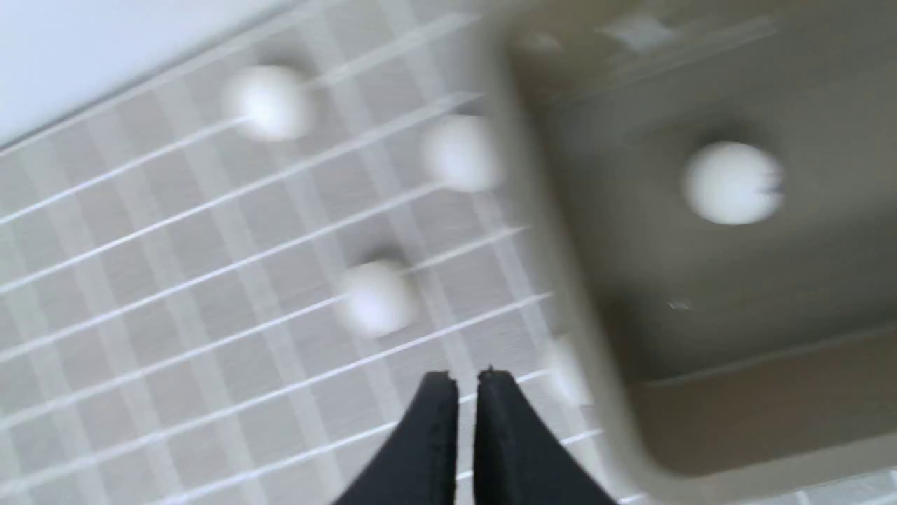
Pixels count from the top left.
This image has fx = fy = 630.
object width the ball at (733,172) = 4.8 cm.
